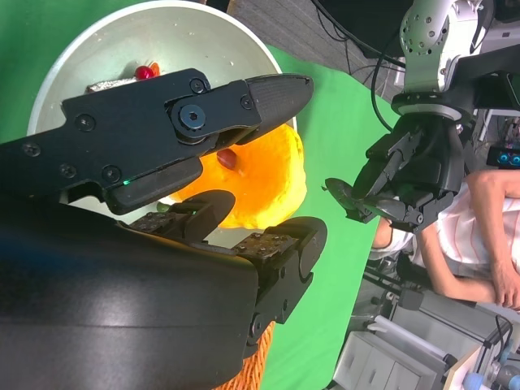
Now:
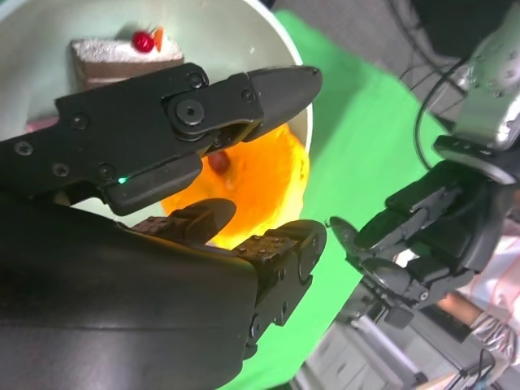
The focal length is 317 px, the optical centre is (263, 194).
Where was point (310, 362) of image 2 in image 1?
[340, 380]
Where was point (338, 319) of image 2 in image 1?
[354, 328]
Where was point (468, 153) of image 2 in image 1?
[420, 102]
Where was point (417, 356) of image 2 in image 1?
[439, 340]
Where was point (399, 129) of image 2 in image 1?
[360, 115]
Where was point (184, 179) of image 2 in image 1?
on the gripper
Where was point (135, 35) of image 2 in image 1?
[137, 70]
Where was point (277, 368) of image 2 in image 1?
[314, 372]
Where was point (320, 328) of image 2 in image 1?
[343, 321]
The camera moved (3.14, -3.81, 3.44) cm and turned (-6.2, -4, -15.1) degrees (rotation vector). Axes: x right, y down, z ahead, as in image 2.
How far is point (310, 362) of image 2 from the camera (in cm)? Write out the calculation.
Match in image 1: (340, 380)
Lens distortion: small
Without the rotation = (340, 380) rotated by (6.2, 4, 15.1) degrees = (313, 354)
Disparity in y = 354 − 362 = -8 px, too small to triangulate
Estimated depth ≈ 229.0 cm
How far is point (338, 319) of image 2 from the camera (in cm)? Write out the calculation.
Match in image 1: (354, 328)
Lens distortion: small
Without the rotation = (354, 328) rotated by (6.2, 4, 15.1) degrees = (341, 313)
Disparity in y = 313 − 319 = -6 px, too small to triangulate
Estimated depth ≈ 236.4 cm
